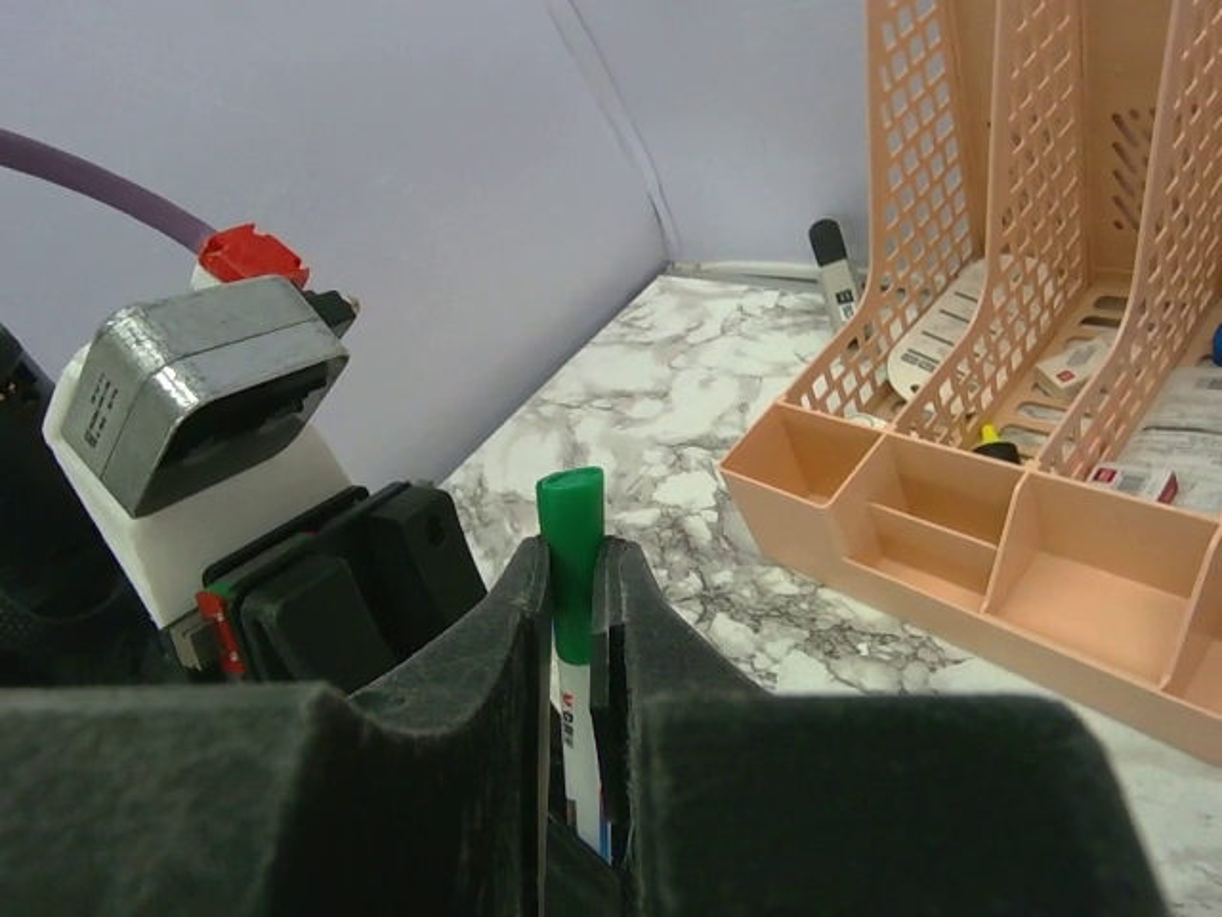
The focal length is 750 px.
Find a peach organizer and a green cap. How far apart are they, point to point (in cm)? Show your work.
Peach organizer: at (1045, 132), depth ≈ 45.4 cm
Green cap: at (566, 495), depth ≈ 13.6 cm
Offset across the image ≈ 34.2 cm
Depth offset = 45.4 − 13.6 = 31.8 cm
Distance = √(offset across the image² + depth offset²) = √(34.2² + 31.8²) = 46.7 cm
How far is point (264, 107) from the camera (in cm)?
60.4
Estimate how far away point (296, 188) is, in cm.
63.5
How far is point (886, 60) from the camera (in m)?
0.458
